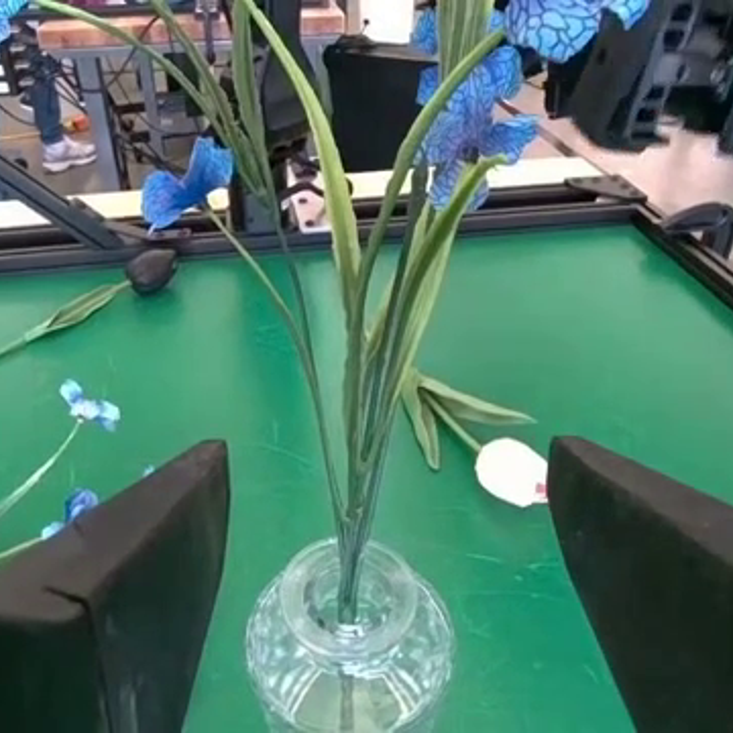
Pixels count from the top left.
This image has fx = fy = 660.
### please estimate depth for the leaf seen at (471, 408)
about 422 mm

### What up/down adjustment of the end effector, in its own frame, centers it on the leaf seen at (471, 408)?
118 mm down

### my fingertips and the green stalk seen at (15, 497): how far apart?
about 335 mm

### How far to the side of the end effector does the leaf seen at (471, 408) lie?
87 mm to the right

